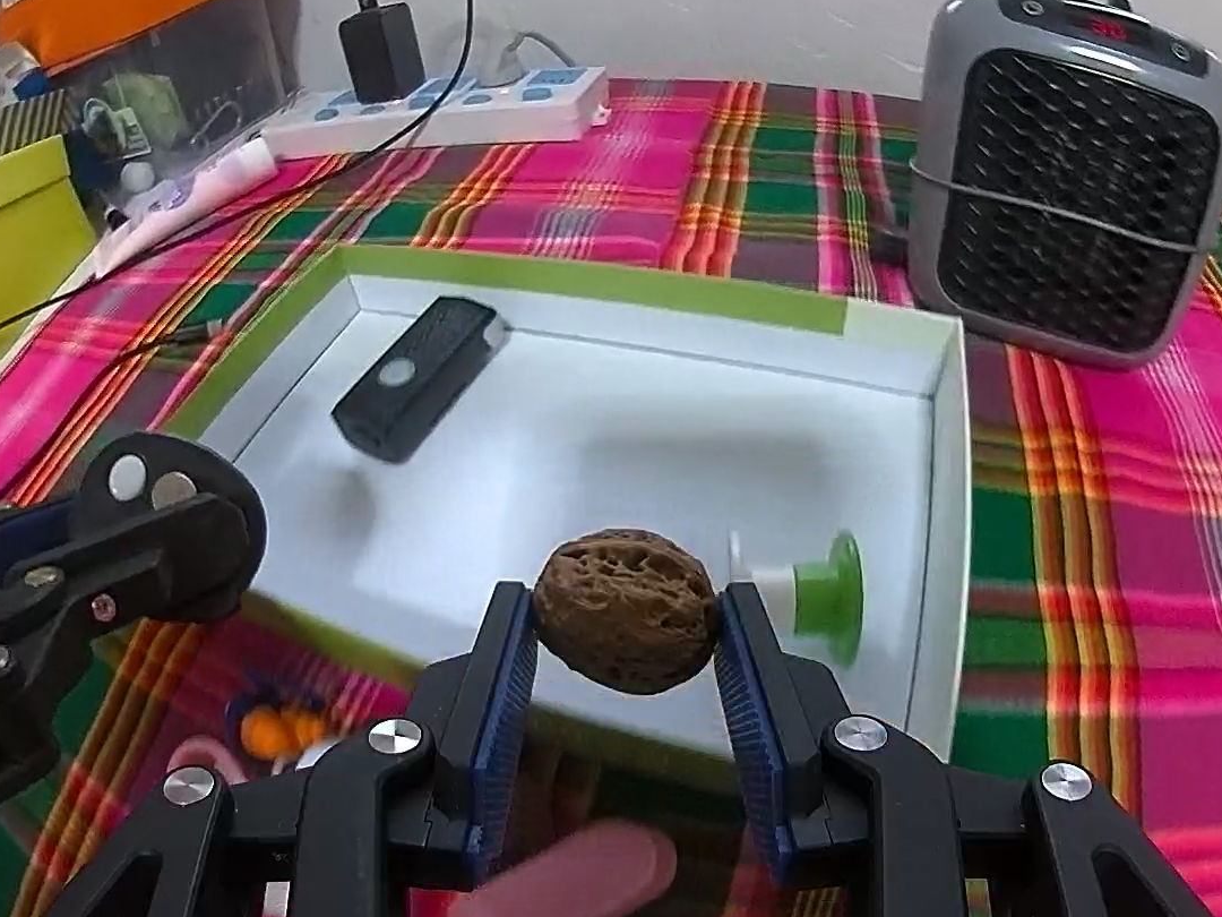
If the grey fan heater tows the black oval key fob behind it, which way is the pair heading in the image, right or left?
right
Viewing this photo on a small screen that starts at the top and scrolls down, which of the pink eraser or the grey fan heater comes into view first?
the grey fan heater
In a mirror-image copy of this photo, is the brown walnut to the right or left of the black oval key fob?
left
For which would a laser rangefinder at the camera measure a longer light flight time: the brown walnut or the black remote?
the black remote
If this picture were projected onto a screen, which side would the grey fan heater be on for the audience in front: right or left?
right
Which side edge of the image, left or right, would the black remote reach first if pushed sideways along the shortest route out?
left
